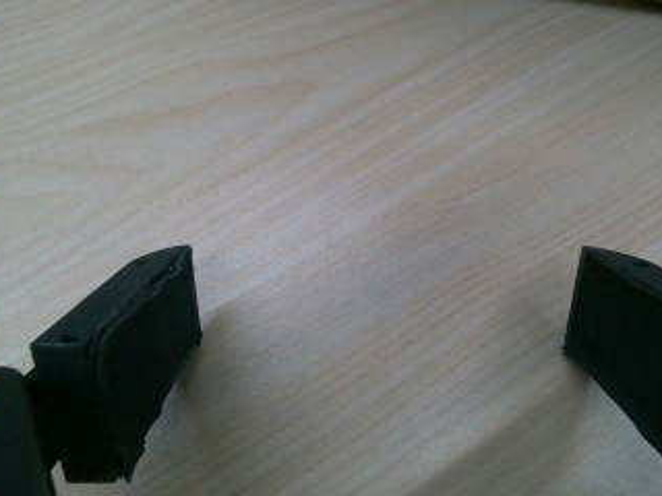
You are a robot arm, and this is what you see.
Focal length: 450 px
Q1. Could you work out the distance between the point at x=294, y=52 and the point at x=332, y=435? I need it in inches.
A1. Around 4.5 inches.

Q2. What distance is the point at x=480, y=370 from the camera at? I need it in inches.
A2. Around 3.8 inches.

Q3. Depth reading at the point at x=582, y=451? I need it in inches.
A3. Around 3.5 inches.

Q4. I want to know how far the point at x=582, y=451 is from the point at x=582, y=393. I need it in inches.
A4. Around 0.5 inches.

